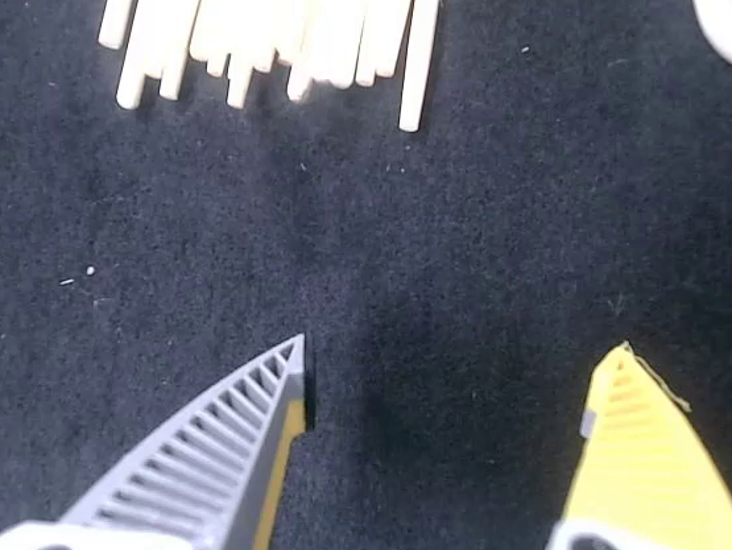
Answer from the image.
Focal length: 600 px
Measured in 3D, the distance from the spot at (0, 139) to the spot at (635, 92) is 0.166m.
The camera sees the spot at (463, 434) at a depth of 0.137m.
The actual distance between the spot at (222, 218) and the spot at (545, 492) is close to 0.099m.
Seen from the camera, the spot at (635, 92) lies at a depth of 0.137m.
